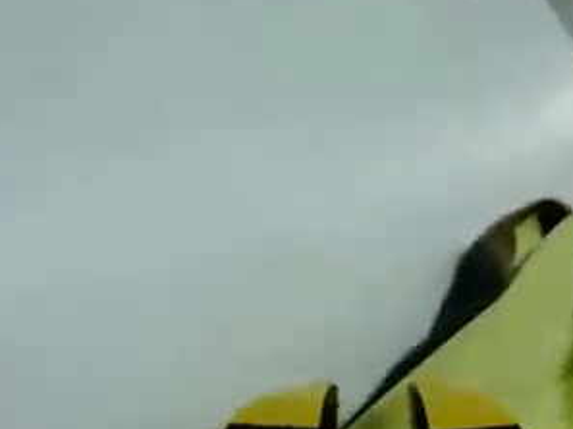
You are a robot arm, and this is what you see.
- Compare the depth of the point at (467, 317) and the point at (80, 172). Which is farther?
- the point at (467, 317)
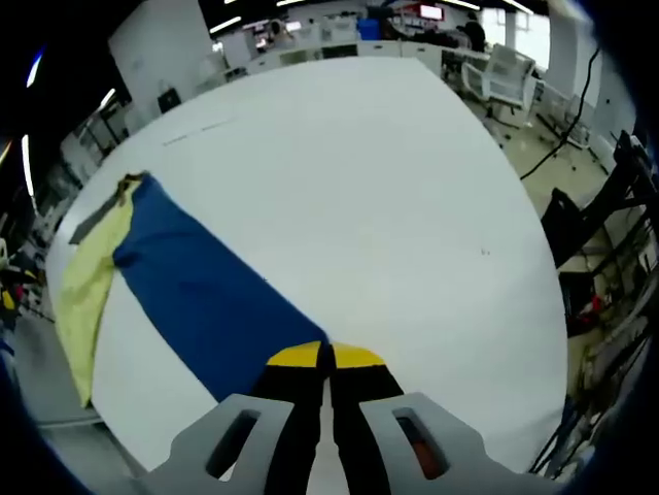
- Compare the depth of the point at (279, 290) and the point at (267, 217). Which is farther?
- the point at (267, 217)
